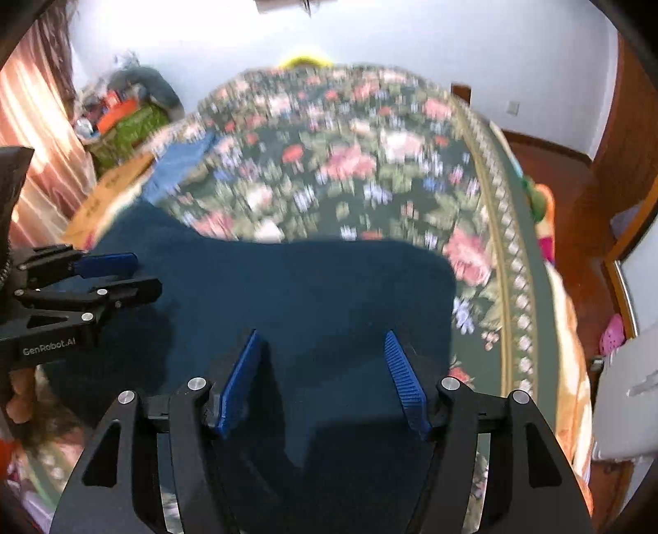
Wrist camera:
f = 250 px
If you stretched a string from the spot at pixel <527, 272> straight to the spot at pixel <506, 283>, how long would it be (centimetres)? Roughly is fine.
3 centimeters

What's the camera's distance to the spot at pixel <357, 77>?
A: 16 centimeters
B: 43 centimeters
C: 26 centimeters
B

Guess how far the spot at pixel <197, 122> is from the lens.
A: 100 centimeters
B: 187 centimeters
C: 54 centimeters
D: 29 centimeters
C

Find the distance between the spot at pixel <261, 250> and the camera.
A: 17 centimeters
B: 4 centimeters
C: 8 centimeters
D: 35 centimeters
A

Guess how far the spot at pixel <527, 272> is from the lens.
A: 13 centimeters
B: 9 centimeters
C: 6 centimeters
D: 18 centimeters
D

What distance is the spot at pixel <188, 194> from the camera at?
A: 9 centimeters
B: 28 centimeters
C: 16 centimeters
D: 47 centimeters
B

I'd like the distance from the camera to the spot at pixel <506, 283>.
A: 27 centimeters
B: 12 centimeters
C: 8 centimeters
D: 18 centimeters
D

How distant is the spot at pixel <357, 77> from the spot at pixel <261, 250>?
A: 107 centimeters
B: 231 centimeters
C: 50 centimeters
C

